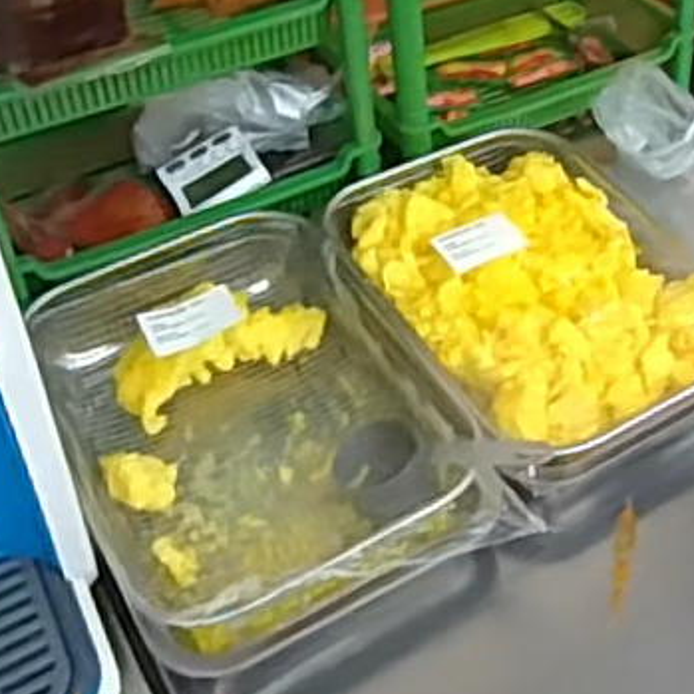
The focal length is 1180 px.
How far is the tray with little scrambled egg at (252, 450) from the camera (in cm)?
73.2
